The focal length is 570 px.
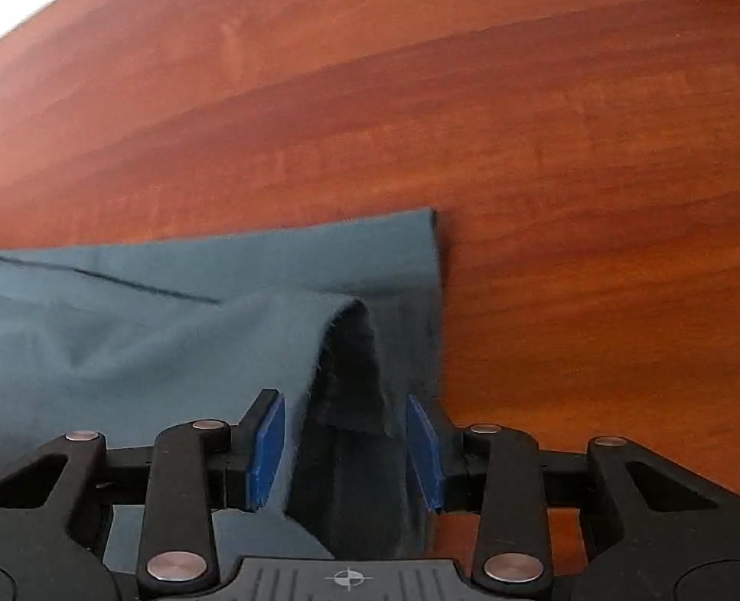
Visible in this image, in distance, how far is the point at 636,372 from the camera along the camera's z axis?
0.218 m

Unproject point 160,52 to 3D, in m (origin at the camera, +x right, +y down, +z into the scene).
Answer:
(-0.182, -0.215, 0.443)

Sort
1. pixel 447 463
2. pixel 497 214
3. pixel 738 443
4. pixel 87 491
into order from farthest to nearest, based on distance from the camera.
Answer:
pixel 497 214 → pixel 738 443 → pixel 447 463 → pixel 87 491

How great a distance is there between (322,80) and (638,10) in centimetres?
20.4

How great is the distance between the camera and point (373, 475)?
0.764 ft

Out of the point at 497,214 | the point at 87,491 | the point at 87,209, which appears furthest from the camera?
the point at 87,209

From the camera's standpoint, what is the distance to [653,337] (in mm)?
220

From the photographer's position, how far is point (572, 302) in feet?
0.783

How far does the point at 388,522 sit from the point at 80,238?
0.307 m

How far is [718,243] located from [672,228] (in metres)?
0.023

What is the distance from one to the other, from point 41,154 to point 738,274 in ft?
1.792

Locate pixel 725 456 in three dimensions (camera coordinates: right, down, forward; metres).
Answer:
(0.142, 0.064, 0.191)

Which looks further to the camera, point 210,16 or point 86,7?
point 86,7

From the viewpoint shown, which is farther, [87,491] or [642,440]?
[642,440]

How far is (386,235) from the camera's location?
27.6 centimetres

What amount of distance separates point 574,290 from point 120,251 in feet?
0.900

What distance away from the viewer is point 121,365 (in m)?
0.297

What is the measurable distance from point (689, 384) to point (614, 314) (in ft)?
0.148

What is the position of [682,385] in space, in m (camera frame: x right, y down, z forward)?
(0.128, 0.036, 0.209)

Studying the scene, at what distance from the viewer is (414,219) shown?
271 millimetres

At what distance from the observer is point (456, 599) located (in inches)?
2.11

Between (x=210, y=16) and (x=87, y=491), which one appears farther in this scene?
(x=210, y=16)

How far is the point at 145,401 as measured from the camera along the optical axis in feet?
0.935
